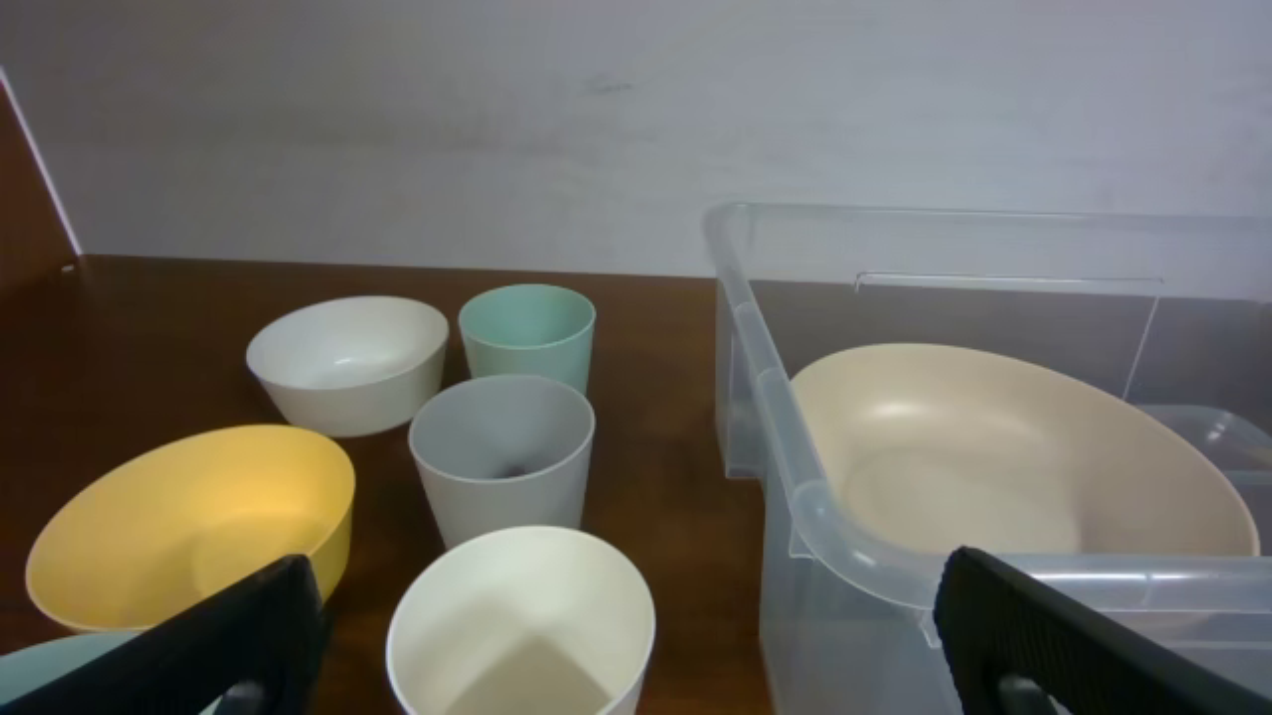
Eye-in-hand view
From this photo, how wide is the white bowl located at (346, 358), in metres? 0.11m
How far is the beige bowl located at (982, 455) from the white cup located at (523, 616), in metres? 0.27m
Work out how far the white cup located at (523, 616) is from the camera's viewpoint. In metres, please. 0.23m
